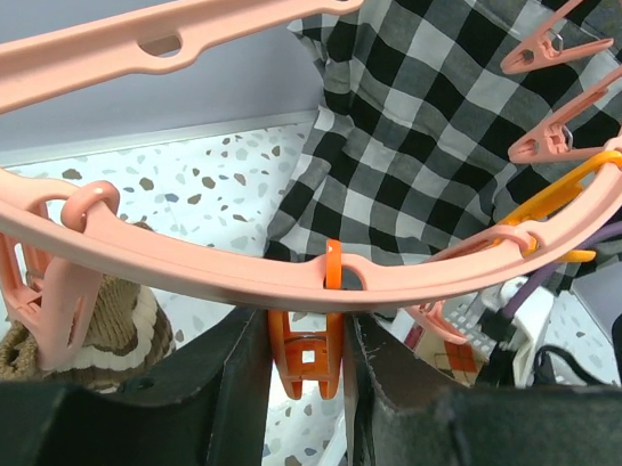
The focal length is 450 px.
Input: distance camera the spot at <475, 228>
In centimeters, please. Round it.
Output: 58 centimeters.
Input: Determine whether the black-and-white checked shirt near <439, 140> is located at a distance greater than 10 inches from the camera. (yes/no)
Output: Yes.
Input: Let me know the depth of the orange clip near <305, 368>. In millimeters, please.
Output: 129 millimeters.
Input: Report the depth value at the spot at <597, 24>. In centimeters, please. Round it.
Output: 35 centimeters.
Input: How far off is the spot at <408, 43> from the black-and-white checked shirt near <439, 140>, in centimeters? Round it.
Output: 12 centimeters.
